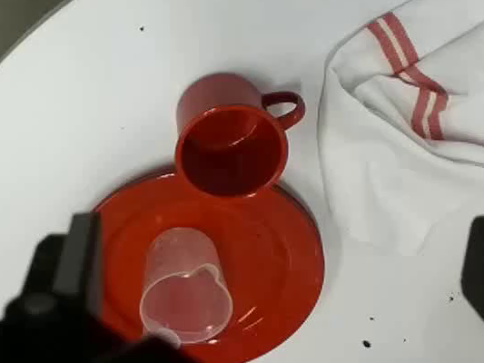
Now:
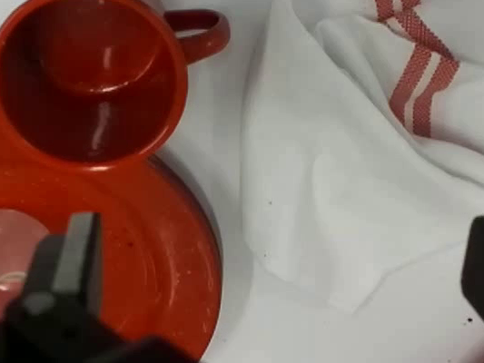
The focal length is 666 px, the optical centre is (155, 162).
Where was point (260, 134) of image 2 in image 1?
[332, 157]
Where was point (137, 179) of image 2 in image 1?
[261, 197]
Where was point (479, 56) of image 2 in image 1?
[459, 90]
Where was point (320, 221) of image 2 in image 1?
[379, 202]
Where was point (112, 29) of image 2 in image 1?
[230, 110]
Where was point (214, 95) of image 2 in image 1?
[301, 137]
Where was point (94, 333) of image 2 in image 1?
on the gripper
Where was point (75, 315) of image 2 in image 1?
on the gripper
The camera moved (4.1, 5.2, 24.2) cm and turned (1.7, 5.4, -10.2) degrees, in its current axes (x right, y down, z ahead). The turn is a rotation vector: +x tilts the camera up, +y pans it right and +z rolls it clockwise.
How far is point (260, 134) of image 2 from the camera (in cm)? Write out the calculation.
Same point in image 1: (332, 157)
Lens distortion: small
Corrected for the turn = (332, 157) rotated by (-1.7, -5.4, 10.2) degrees = (263, 202)
Shift in y = 202 - 134 = 68 px
Pixels from centre = 202 - 162 = 40 px
Depth = (focal length * move down - pixels from centre * move ahead) / shift = (666 * 5.2 - 40 * 24.2) / 68 = (3463.2 - 968) / 68 = 2495.2 / 68 = 36.7 cm
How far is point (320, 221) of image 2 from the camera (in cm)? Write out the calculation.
Same point in image 1: (379, 202)
Lens distortion: small
Corrected for the turn = (379, 202) rotated by (-1.7, -5.4, 10.2) degrees = (300, 253)
Shift in y = 253 - 221 = 32 px
Pixels from centre = 253 - 162 = 91 px
Depth = (focal length * move down - pixels from centre * move ahead) / shift = (666 * 5.2 - 91 * 24.2) / 32 = (3463.2 - 2202.2) / 32 = 1261 / 32 = 39.4 cm
